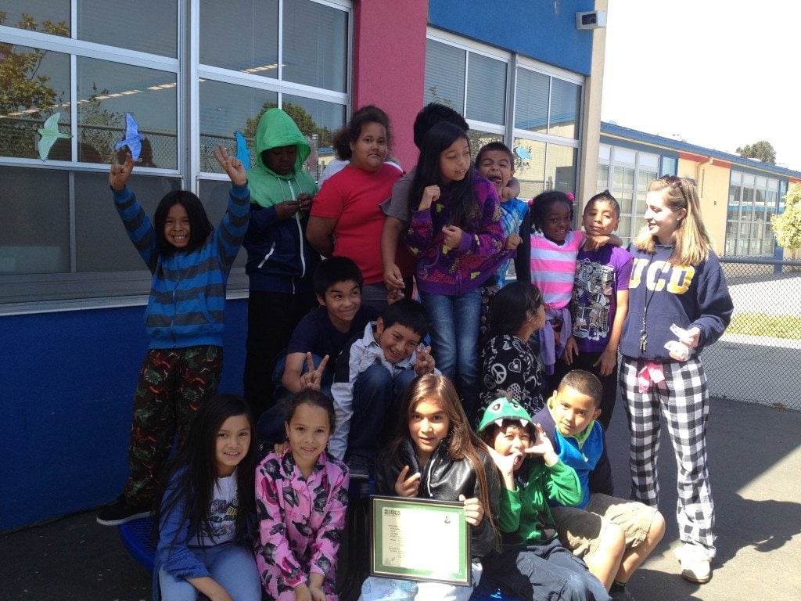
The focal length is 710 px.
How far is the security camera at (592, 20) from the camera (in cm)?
685.2
